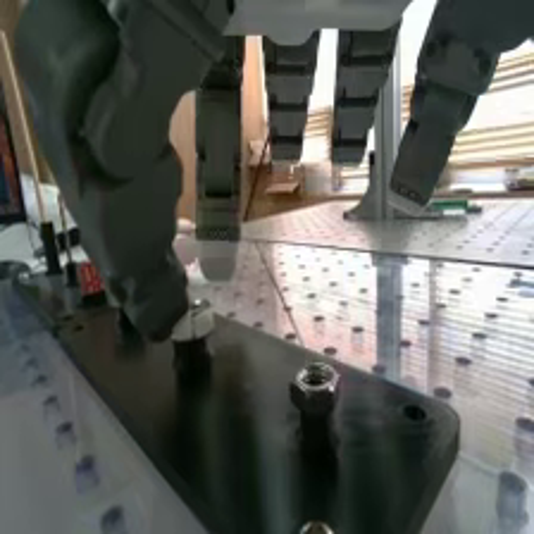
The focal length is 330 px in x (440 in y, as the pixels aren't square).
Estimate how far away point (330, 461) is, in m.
0.088
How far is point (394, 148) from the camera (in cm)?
46.6
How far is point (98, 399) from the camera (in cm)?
13.6
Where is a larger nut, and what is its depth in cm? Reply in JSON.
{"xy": [315, 387], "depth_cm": 8.9}
